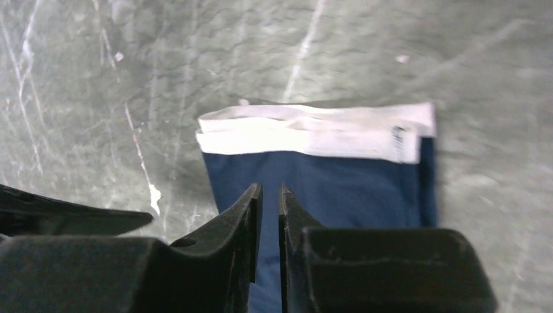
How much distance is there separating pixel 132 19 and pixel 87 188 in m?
0.220

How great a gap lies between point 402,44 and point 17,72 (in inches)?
14.05

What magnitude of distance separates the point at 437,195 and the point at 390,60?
8.0 centimetres

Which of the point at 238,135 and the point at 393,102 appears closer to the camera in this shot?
the point at 393,102

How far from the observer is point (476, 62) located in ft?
0.417

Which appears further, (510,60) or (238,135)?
(238,135)

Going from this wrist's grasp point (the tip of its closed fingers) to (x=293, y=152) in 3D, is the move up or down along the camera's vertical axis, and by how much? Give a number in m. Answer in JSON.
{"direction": "up", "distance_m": 0.020}

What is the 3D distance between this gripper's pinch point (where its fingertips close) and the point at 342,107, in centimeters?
6.2

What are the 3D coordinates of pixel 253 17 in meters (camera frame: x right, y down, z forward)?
(-0.016, -0.078, 0.161)

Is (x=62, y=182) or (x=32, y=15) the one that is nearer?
(x=32, y=15)

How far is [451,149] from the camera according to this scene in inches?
5.77

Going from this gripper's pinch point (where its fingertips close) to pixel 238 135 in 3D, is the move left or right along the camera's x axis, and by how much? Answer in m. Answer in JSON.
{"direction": "left", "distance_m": 0.024}

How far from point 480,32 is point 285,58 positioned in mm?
94

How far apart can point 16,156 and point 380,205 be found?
450 mm

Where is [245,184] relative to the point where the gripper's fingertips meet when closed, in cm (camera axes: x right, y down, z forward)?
(-2.1, 0.3, 6.1)

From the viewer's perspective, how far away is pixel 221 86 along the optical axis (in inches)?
7.45

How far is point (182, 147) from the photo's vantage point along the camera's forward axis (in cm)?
22.9

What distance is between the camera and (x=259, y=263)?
244 millimetres

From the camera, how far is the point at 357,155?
161 millimetres

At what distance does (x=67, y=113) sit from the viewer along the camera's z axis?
27.7 cm

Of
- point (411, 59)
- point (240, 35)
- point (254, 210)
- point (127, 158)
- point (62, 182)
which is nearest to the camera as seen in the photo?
point (254, 210)

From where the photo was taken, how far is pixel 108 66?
0.740 feet

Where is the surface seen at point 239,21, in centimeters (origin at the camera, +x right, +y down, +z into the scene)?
(-2.5, -7.8, 16.5)

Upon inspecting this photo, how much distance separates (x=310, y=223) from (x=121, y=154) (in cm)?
24.0

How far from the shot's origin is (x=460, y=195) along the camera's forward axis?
154 millimetres

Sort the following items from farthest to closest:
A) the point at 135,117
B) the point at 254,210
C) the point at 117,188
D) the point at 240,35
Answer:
the point at 117,188 → the point at 135,117 → the point at 240,35 → the point at 254,210

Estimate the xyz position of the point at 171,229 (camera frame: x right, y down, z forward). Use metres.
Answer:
(-0.112, 0.076, 0.286)
